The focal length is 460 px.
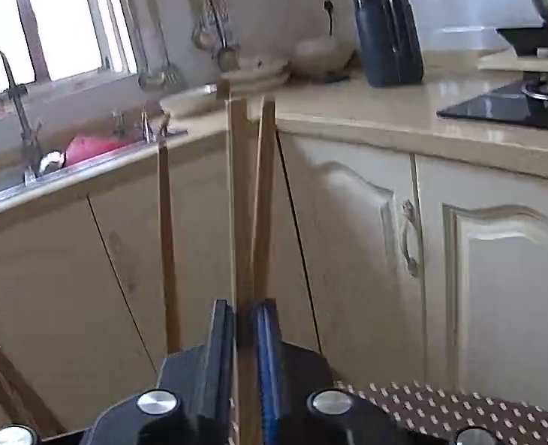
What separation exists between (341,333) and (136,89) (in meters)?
0.958

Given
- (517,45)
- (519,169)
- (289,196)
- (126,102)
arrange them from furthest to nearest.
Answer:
(126,102) → (289,196) → (517,45) → (519,169)

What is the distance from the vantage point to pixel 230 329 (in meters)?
0.110

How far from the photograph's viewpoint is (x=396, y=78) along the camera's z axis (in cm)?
101.6

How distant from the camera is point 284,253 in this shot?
1.132 metres

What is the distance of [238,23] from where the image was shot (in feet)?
4.946

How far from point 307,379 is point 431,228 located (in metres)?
0.679

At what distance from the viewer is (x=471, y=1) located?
1.079 metres

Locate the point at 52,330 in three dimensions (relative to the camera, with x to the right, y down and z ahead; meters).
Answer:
(-0.460, 0.233, 0.874)

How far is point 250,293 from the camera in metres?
0.133

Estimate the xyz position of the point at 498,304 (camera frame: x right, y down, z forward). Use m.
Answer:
(0.346, 0.129, 0.650)

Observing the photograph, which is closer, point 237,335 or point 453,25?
point 237,335

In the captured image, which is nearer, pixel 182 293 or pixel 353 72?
pixel 182 293

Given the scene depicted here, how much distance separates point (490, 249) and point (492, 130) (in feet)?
0.562

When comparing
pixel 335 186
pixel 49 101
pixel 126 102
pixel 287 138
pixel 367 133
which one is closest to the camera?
pixel 367 133

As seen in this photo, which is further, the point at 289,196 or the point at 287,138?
the point at 289,196

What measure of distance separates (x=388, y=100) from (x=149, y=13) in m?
0.892

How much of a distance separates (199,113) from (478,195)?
2.751 feet

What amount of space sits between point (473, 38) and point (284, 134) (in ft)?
2.072

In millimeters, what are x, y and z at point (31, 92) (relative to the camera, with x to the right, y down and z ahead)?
(-776, -411, 1298)

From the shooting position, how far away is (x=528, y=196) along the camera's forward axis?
0.534m

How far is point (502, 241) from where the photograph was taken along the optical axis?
0.602m

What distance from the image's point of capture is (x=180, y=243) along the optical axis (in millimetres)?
982
